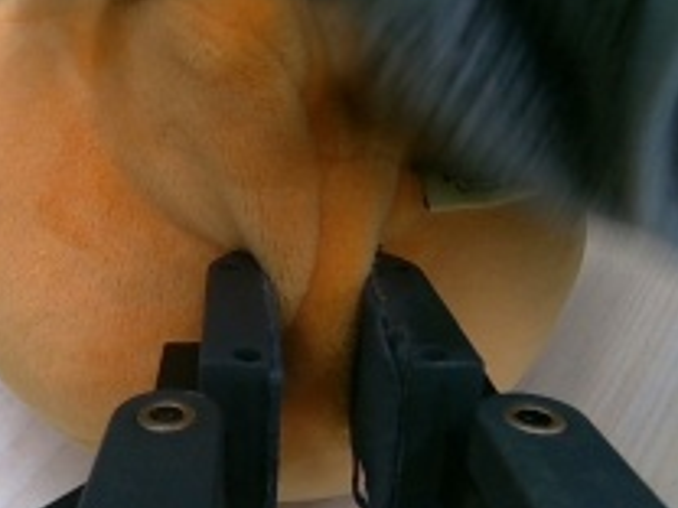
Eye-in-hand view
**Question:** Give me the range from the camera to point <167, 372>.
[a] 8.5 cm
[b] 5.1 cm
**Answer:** a

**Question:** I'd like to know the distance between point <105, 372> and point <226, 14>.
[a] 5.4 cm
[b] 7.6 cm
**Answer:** a

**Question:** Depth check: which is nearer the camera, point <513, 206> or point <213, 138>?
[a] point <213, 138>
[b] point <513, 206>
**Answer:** a

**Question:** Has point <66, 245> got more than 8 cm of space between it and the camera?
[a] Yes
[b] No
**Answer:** a

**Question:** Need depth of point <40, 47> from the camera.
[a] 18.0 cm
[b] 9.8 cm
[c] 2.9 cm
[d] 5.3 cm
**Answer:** b

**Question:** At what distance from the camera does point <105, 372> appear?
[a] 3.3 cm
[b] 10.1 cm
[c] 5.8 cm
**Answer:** b

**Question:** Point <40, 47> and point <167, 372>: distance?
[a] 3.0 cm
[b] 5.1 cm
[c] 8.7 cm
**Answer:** b

